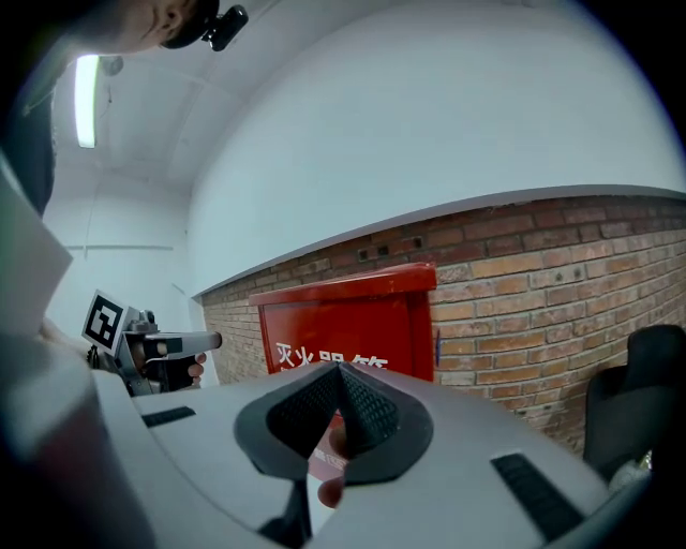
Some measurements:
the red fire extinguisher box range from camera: 18 cm
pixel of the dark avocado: Not in view
